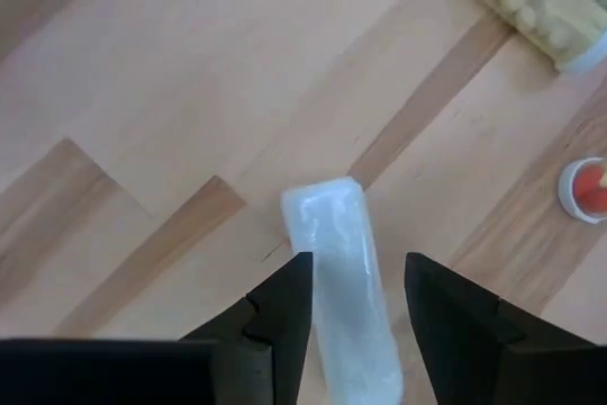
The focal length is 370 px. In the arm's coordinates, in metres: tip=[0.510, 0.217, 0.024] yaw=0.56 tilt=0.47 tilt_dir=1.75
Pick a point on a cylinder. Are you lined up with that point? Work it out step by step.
Cylinder: at (342, 295)
Spot straight below the gripper: (341, 260)
Gap right in the image ≈ 0.001 m
Gap up in the image ≈ -0.012 m
Image right, in the arm's axes = (cos(yaw), sin(yaw)) = (cos(0.56), sin(0.56)) = (0.847, 0.531)
Image up, in the arm's axes = (-sin(yaw), cos(yaw)) = (-0.531, 0.847)
Move = gap right × image right + gap up × image up = 0.001 × (0.847, 0.531) + (-0.012) × (-0.531, 0.847) = (0.007, -0.010) m
Target = tip + move = (0.510, 0.217) + (0.007, -0.010) = (0.517, 0.207) m
Distance to move = √(0.007² + (-0.010)²) = 0.012 m
Lined up (within 0.02 m)? 0.012 < 0.02, so yes
